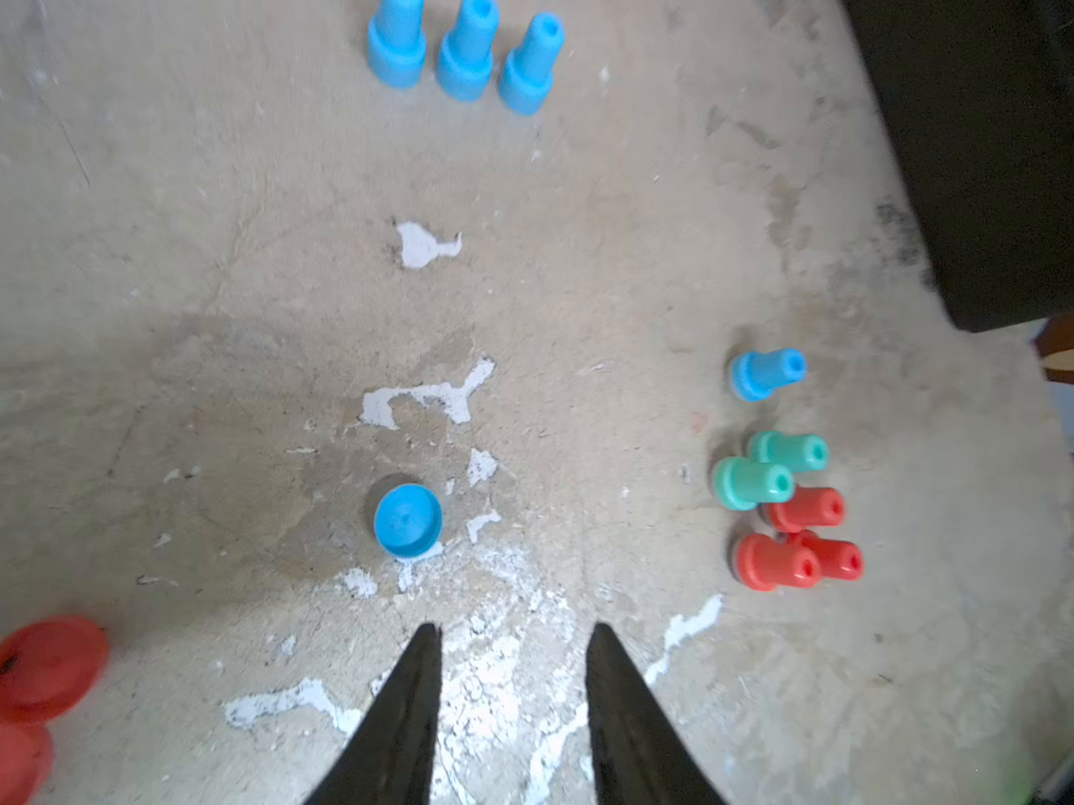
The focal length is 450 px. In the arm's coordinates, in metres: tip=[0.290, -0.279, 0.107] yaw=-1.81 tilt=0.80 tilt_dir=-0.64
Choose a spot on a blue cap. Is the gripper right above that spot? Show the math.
Blue cap: pixel (408, 522)
Spot straight below the gripper: (429, 591)
Gap right in the picture ≈ -0.010 m
Gap up in the picture ≈ 0.025 m
Picture right, in the arm's axes = (cos(yaw), sin(yaw)) = (cos(-1.81), sin(-1.81)) = (-0.237, -0.972)
Picture up, in the arm's axes = (-sin(yaw), cos(yaw)) = (0.972, -0.237)
Move = gap right × picture right + gap up × picture up = -0.010 × (-0.237, -0.972) + 0.025 × (0.972, -0.237) = (0.027, 0.004) m
Goal = tip + move = (0.290, -0.279) + (0.027, 0.004) = (0.317, -0.275) m
Distance to move = √(0.027² + 0.004²) = 0.027 m
Lined up (within 0.02 m)? 0.027 ≥ 0.02, so no
